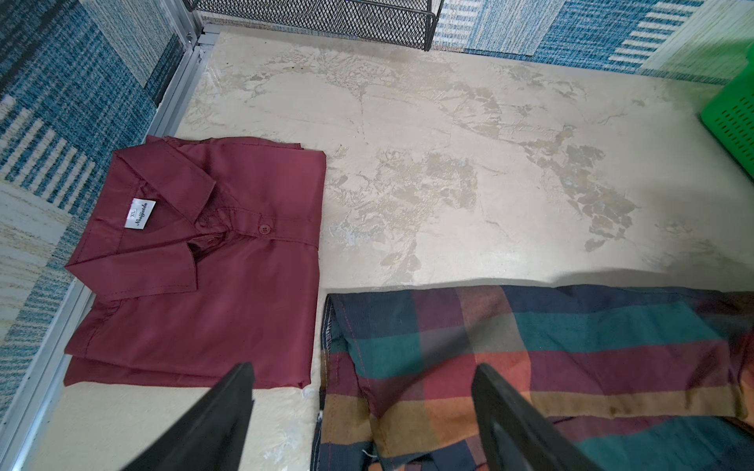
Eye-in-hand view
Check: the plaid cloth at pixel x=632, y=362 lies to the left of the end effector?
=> Nope.
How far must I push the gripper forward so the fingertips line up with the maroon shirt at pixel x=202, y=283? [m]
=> About 0.159 m along the axis.
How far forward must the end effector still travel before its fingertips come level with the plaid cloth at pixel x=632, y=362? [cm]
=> Estimated 11.5 cm.
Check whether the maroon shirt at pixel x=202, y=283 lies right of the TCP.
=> Nope.
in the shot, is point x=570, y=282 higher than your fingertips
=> Yep.
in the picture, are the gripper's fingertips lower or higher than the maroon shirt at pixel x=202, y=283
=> The gripper's fingertips are lower in the picture.
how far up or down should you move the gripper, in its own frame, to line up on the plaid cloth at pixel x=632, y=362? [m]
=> Move 0.142 m down.
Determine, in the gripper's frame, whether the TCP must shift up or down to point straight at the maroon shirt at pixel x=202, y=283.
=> It's down in the gripper's frame.
